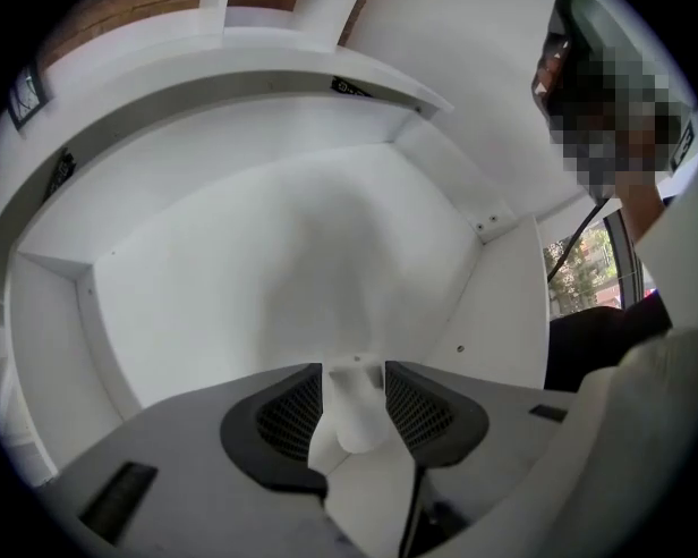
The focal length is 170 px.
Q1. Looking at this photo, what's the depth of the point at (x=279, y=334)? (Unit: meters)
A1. 0.133 m

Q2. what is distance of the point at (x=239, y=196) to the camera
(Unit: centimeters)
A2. 13.9 cm

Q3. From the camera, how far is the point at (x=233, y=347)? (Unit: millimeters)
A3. 117 mm

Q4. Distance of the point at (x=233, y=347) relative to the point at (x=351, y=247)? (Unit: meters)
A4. 0.139 m

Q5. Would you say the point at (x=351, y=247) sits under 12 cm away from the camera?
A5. No

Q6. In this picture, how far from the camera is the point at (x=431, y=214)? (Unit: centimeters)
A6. 22.6 cm

